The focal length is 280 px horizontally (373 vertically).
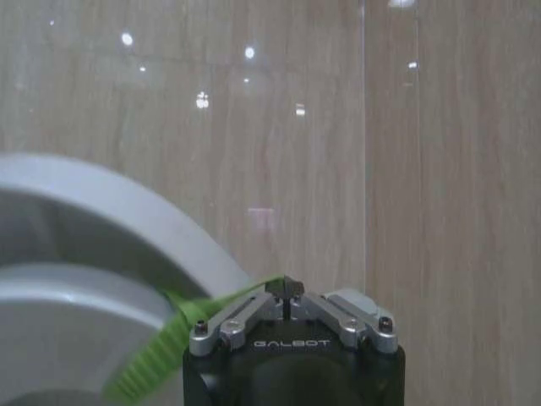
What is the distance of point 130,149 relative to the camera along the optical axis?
70.0 cm

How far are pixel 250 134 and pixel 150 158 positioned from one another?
0.27 meters

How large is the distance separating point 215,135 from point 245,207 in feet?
0.54

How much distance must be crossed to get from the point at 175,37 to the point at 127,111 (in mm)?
194

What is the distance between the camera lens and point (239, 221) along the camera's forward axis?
725 millimetres

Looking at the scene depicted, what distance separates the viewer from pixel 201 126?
2.358 feet

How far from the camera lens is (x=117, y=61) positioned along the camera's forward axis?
69.9 cm

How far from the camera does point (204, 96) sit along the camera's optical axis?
0.72 metres

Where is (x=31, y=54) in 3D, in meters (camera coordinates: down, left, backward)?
(-0.300, 0.609, -0.673)

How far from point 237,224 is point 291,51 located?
391 millimetres

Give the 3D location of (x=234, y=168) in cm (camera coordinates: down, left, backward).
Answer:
(-8.8, 10.5, -72.6)

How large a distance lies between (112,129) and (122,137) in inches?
1.13

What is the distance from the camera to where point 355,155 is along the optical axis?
77.0 cm

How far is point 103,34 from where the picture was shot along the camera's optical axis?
69.7 centimetres

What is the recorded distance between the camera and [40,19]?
2.227 ft

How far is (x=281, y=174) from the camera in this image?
745 millimetres

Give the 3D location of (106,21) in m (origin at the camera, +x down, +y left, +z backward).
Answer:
(-0.376, 0.440, -0.700)

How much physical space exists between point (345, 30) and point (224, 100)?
1.255 feet
